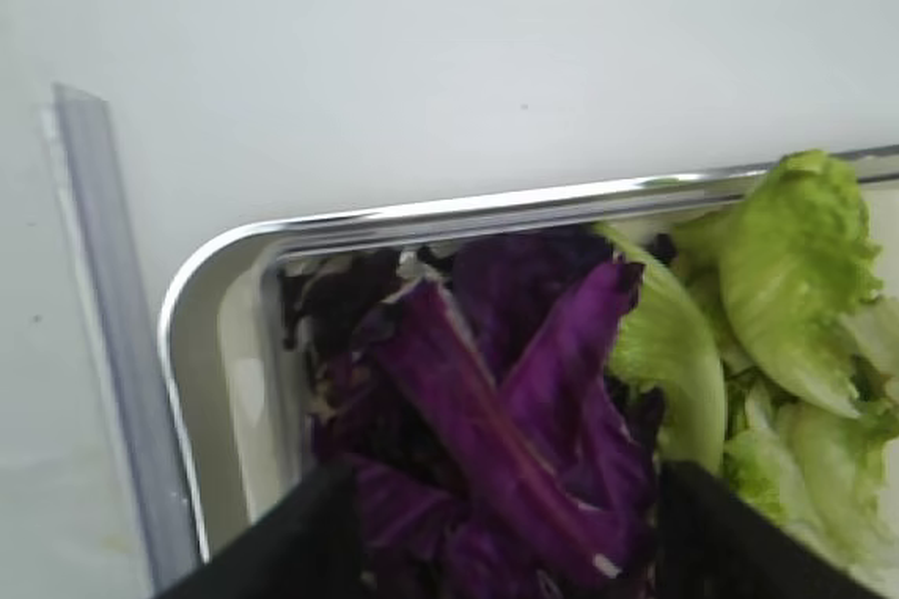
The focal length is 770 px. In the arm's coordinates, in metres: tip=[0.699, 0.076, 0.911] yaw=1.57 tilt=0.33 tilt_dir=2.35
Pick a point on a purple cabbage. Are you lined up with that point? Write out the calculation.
Purple cabbage: at (503, 393)
Where the gripper would land: (435, 411)
Error right in the image ≈ 0.019 m
Error up in the image ≈ 0.003 m
Image right, in the arm's axes = (cos(yaw), sin(yaw)) = (cos(1.57), sin(1.57)) = (0.001, 1.000)
Image up, in the arm's axes = (-sin(yaw), cos(yaw)) = (-1.000, 0.001)
Move = error right * image right + error up * image up = 0.019 * (0.001, 1.000) + 0.003 * (-1.000, 0.001) = (-0.003, 0.019) m
Goal = tip + move = (0.699, 0.076) + (-0.003, 0.019) = (0.696, 0.095) m
Distance to move = sqrt((-0.003)^2 + 0.019^2) = 0.019 m
Lined up (within 0.02 m)? 0.019 < 0.02, so yes
